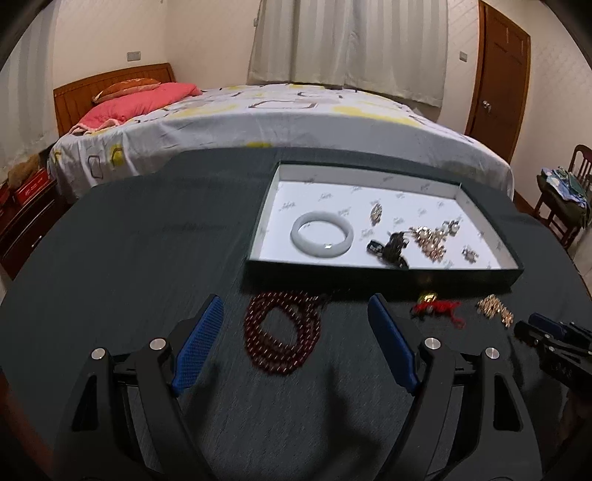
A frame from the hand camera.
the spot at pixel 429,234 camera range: 0.248 m.
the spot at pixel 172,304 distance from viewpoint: 0.182 m.
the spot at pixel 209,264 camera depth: 0.221 m.
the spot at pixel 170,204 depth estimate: 0.300 m.
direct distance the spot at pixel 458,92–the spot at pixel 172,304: 2.463 m.
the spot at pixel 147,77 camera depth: 1.241 m.
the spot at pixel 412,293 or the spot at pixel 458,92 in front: The spot at pixel 412,293.
